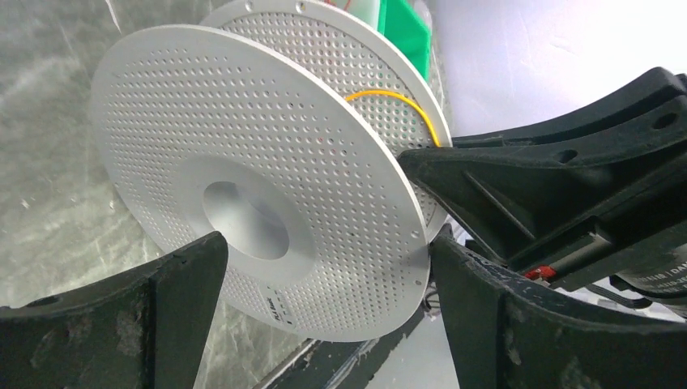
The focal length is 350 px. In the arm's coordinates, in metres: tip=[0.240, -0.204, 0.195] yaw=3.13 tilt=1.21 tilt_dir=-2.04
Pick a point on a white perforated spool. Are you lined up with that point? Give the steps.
White perforated spool: pixel (241, 153)
Spot straight below the gripper: (150, 234)
Error right in the picture ≈ -0.025 m, ignoring height (the point only appears right of the landing spot because of the viewpoint)
Error up in the picture ≈ 0.036 m
Picture right, in the arm's axes = (cos(yaw), sin(yaw)) = (cos(3.13), sin(3.13)) = (-1.000, 0.012)
Picture up, in the arm's axes = (-sin(yaw), cos(yaw)) = (-0.012, -1.000)
Move = error right × picture right + error up × picture up = -0.025 × (-1.000, 0.012) + 0.036 × (-0.012, -1.000) = (0.025, -0.036) m
Target = tip + move = (0.240, -0.204) + (0.025, -0.036) = (0.265, -0.240) m
Length of the move = √(0.025² + (-0.036)²) = 0.044 m
Lined up (within 0.02 m)? 0.044 ≥ 0.02, so no
